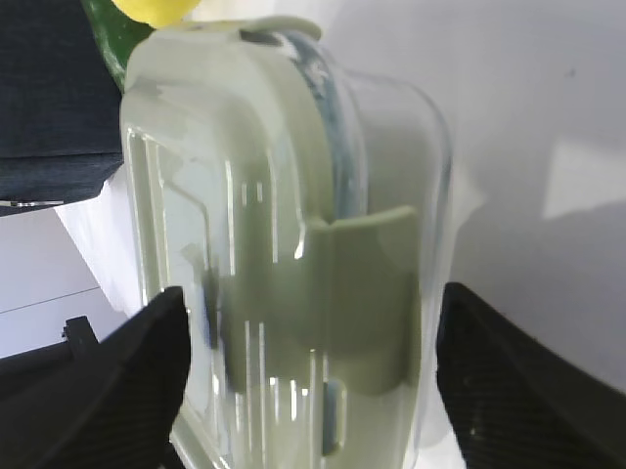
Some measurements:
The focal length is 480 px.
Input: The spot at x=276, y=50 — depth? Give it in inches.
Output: Somewhere near 3.4 in.
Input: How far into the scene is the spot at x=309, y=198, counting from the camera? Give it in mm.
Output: 81 mm or so.
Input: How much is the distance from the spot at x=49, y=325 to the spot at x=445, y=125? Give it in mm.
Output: I'd say 1785 mm.
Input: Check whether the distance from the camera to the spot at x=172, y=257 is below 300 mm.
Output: Yes.
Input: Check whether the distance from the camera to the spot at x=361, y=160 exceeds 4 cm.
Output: Yes.
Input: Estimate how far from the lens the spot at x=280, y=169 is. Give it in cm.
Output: Approximately 8.2 cm.
